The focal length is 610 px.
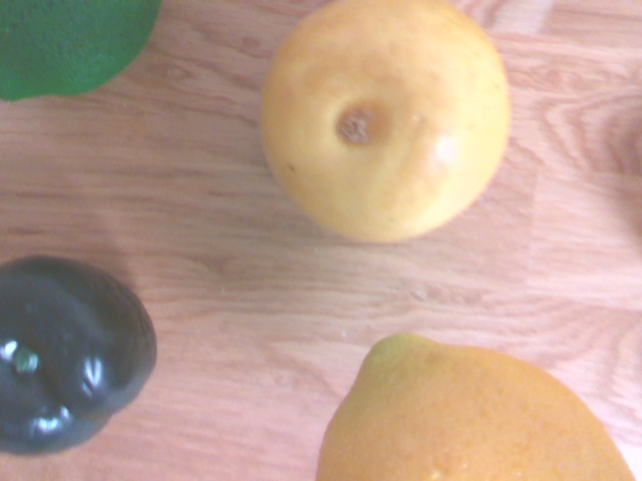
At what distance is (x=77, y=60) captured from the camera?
0.192 metres

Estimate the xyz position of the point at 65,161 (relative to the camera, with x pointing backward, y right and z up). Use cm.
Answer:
(-22.7, -9.5, 2.7)

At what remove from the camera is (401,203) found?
165mm

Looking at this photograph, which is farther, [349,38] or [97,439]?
[97,439]

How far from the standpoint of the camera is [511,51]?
231 mm

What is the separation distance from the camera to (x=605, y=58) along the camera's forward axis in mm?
231

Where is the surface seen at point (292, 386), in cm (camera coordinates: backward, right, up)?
(-22.2, -1.1, -5.5)

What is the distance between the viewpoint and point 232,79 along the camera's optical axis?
9.04 inches

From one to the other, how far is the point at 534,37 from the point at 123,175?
0.162 m

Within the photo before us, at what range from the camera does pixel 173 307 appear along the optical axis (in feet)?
0.733

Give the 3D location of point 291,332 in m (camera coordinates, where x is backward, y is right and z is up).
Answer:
(-0.223, -0.011, -0.036)

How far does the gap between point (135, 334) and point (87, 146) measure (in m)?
0.082

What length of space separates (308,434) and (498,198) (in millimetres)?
111

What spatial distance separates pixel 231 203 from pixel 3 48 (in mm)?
87

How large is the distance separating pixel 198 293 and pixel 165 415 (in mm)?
45

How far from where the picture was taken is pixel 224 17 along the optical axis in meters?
0.231

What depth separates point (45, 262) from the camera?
0.183 metres

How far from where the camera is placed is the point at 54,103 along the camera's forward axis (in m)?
0.229

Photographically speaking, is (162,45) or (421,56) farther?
(162,45)

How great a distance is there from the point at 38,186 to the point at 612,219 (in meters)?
0.212
